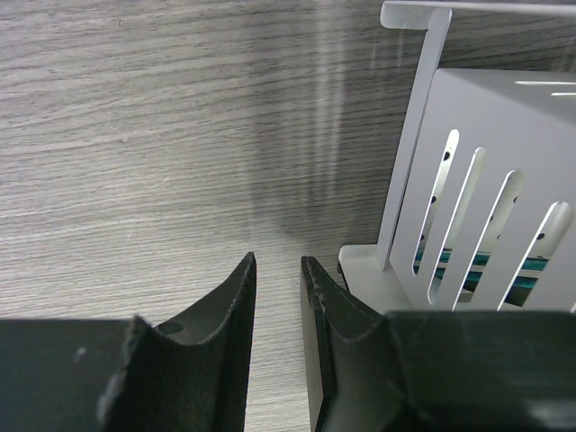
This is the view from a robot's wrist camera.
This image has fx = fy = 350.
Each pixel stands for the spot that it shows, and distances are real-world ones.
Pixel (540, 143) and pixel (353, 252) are 102 mm apart.
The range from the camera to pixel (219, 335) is 68 mm.
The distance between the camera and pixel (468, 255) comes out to 94 mm.
